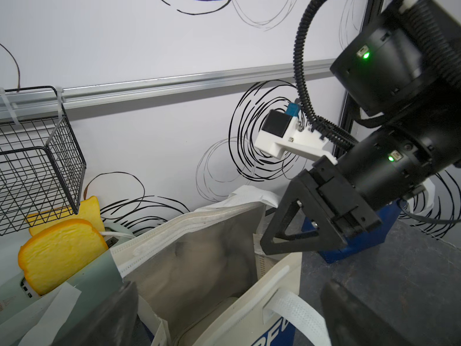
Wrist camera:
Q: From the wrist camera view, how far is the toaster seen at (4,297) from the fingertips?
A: 41.8cm.
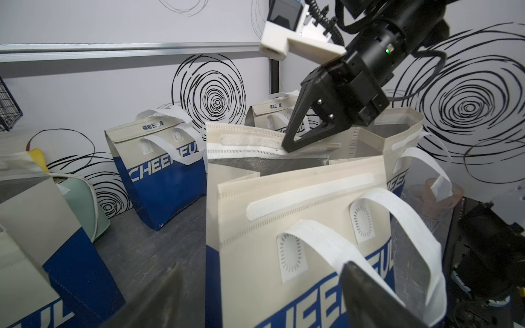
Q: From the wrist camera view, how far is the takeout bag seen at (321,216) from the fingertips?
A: 7.1cm.
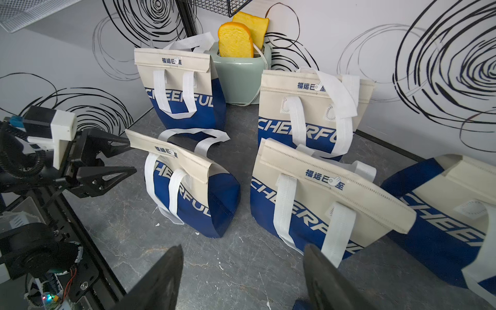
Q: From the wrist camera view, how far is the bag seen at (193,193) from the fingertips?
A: 21.2cm.
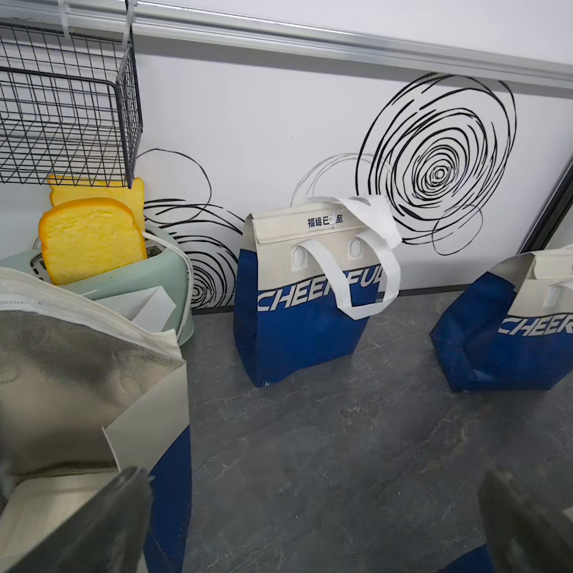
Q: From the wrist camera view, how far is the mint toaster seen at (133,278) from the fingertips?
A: 41.9cm.
